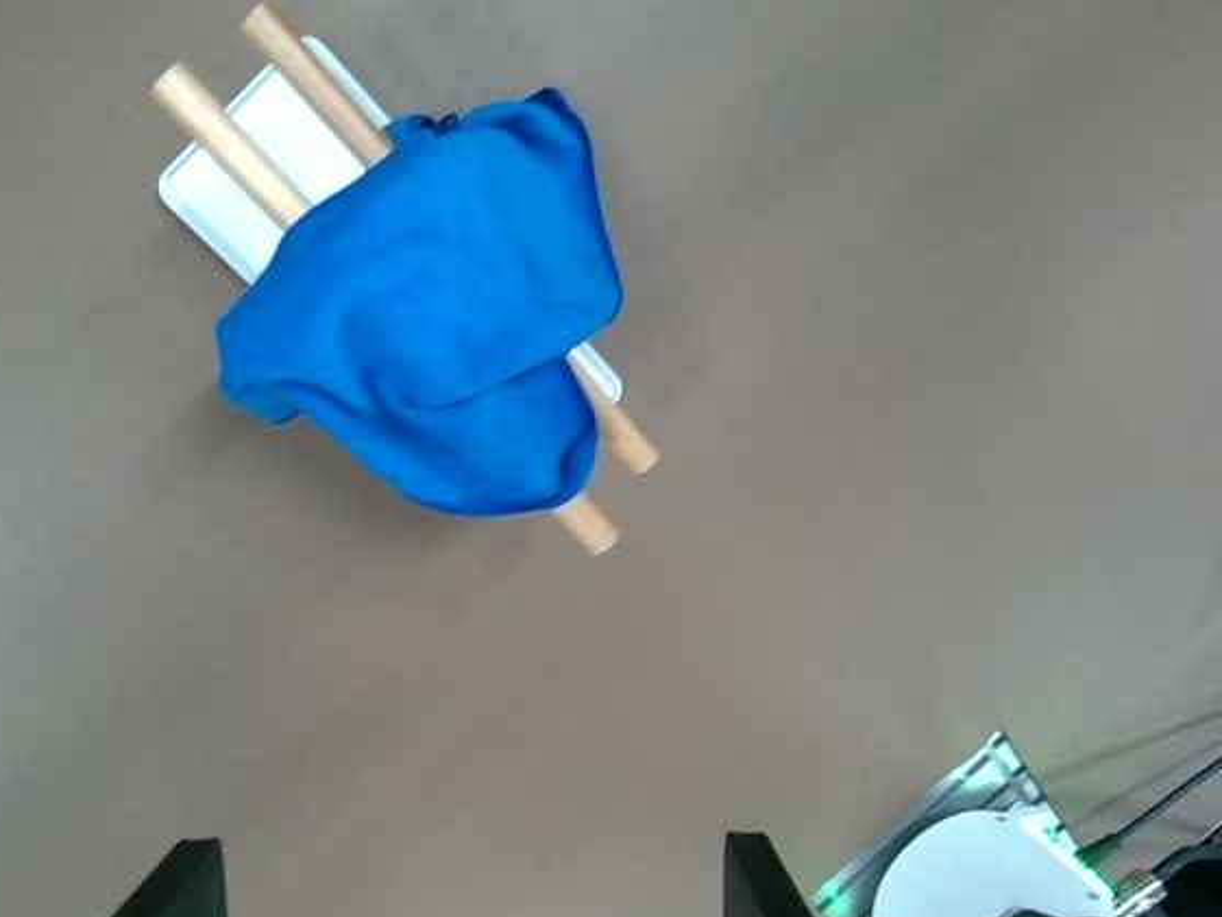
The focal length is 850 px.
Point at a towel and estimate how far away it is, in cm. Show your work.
Position in the image: (410, 316)
Endpoints: (386, 157), (456, 512)
Span in pixels = sqrt((456 - 386)^2 + (512 - 157)^2) = 362 px
Physical span ≈ 13.7 cm
Distance = focal length * physical span / span in pixels = 850 * 13.7 / 362 = 32.2 cm
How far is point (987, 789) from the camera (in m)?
0.654
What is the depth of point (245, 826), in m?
0.501
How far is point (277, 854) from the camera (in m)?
0.512
